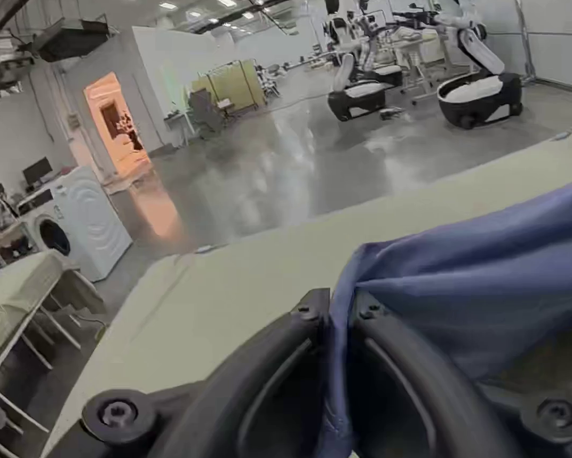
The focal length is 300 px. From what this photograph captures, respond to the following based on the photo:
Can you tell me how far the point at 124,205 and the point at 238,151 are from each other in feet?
6.107

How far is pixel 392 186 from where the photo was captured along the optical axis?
6.030 ft

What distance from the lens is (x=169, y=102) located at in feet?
20.387

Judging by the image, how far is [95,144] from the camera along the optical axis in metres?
6.370

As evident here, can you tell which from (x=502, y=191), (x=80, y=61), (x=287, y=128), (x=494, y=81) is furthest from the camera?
(x=80, y=61)

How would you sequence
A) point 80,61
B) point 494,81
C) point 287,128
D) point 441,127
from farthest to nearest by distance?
point 80,61
point 287,128
point 441,127
point 494,81

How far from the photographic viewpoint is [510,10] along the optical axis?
6.407 feet

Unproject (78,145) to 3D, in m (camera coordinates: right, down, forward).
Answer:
(-4.995, -1.628, 6.007)

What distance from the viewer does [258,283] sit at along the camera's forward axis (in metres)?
0.785

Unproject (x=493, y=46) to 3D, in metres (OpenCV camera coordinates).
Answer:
(2.490, -2.108, 2.566)

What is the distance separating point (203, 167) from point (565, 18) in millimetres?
4632

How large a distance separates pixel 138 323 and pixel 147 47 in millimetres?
6824

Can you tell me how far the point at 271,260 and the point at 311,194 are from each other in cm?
143.9

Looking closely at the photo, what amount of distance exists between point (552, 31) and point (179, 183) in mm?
4674

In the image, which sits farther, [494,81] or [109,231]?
[109,231]

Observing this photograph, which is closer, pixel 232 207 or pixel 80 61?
pixel 232 207

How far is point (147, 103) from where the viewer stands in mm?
5903

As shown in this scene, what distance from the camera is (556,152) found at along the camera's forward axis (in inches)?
25.64

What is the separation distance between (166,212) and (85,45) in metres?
5.054

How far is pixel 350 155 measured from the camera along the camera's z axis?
101.01 inches

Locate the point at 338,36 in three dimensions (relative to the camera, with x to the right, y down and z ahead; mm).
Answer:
(536, -2133, 2867)

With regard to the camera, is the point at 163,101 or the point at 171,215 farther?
the point at 163,101

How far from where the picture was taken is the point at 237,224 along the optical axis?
7.469 ft
